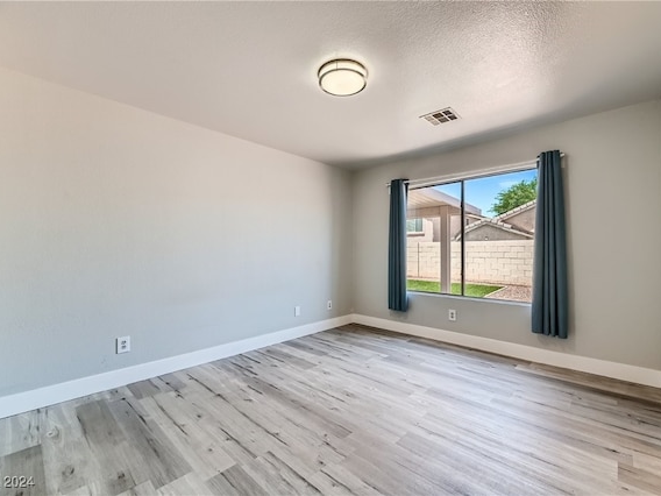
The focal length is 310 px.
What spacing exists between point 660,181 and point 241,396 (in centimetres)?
393

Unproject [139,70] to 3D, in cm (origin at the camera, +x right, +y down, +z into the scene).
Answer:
(-137, -127, 225)

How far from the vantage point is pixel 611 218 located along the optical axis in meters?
2.74

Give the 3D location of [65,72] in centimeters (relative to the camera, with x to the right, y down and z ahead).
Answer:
(-191, -127, 229)

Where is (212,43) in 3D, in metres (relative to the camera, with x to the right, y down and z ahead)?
(-0.73, -1.28, 1.94)

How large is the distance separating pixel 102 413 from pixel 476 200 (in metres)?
4.16

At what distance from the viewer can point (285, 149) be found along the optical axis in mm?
3932

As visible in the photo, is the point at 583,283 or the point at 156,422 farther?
the point at 583,283

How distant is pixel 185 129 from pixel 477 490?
362 cm

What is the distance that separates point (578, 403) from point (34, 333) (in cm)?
412

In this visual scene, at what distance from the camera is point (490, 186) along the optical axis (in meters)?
3.64

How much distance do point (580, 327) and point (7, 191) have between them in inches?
194

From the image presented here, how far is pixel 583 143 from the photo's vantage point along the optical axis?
114 inches

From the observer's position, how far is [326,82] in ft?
7.19

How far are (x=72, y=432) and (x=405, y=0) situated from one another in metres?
3.22

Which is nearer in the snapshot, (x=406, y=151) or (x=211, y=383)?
(x=211, y=383)

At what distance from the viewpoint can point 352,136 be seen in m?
3.46

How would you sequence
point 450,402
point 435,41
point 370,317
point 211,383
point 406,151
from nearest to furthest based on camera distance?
point 435,41
point 450,402
point 211,383
point 406,151
point 370,317

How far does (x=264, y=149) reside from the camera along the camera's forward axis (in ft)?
12.5

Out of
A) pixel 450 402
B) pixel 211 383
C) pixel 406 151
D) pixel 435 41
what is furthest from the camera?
pixel 406 151

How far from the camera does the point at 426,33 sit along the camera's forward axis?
181 cm

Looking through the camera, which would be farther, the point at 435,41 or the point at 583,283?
the point at 583,283

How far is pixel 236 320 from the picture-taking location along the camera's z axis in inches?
139
